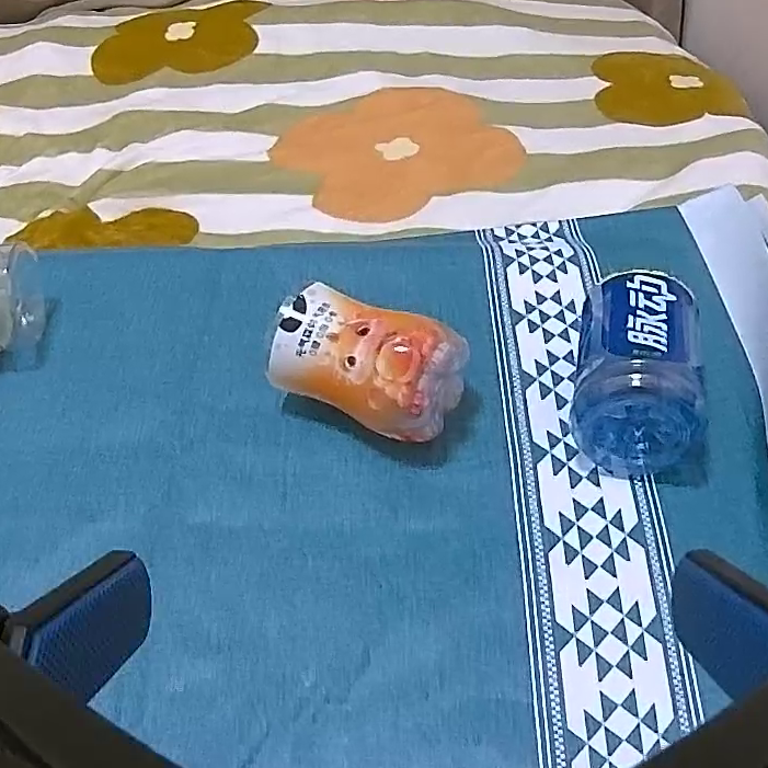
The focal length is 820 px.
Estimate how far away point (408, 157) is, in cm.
91.8
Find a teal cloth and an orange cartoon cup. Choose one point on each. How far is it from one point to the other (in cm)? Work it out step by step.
Teal cloth: at (352, 594), depth ~ 34.8 cm
Orange cartoon cup: at (382, 367), depth ~ 37.0 cm
Gap in the image plane ~ 10.0 cm
Depth gap = 37.0 - 34.8 = 2.2 cm
Straight-line distance = sqrt(gap in the image plane**2 + depth gap**2) = sqrt(10.0**2 + 2.2**2) = 10.2 cm
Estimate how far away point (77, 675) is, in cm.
10.3
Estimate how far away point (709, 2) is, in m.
1.286
